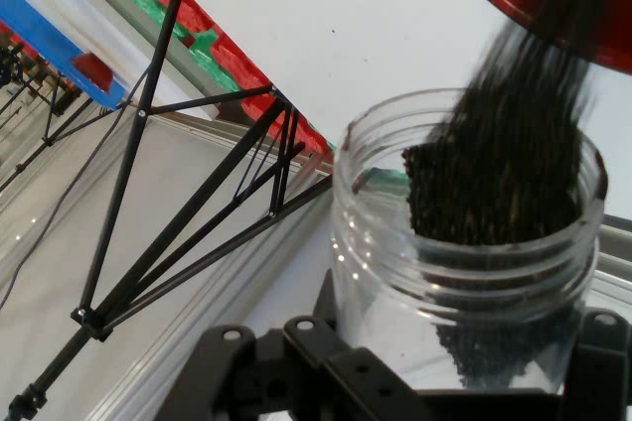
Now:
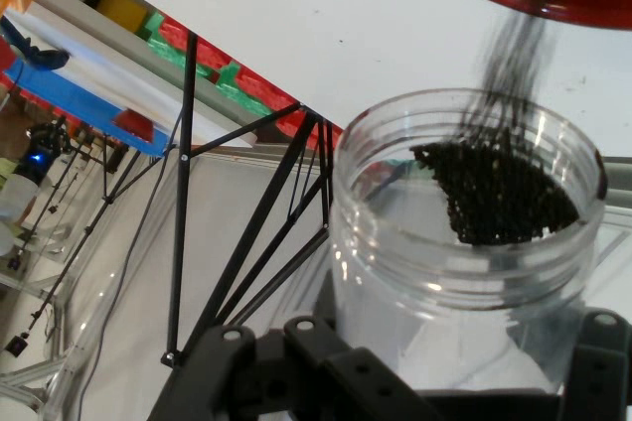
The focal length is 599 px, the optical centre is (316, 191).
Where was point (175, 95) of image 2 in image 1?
[144, 50]
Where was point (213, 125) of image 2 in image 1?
[176, 89]
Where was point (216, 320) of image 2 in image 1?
[137, 286]
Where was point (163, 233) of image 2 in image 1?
[100, 185]
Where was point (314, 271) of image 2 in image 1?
[247, 257]
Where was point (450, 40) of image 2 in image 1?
[443, 55]
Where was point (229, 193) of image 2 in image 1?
[176, 162]
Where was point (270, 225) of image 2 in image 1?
[212, 203]
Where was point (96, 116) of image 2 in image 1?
[55, 53]
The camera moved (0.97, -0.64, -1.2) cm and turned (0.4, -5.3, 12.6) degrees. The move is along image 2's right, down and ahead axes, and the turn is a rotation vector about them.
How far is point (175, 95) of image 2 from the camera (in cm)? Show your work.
Match in image 1: (144, 50)
Lens distortion: small
Without the rotation = (144, 50) rotated by (-0.4, 5.3, -12.6) degrees = (177, 92)
Disparity in y = 92 − 95 = -3 px, too small to triangulate
Estimated depth ≈ 122.6 cm
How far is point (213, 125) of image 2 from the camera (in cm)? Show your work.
Match in image 1: (176, 89)
Lens distortion: small
Without the rotation = (176, 89) rotated by (-0.4, 5.3, -12.6) degrees = (215, 121)
Disparity in y = 121 − 125 = -4 px, too small to triangulate
Estimated depth ≈ 128.7 cm
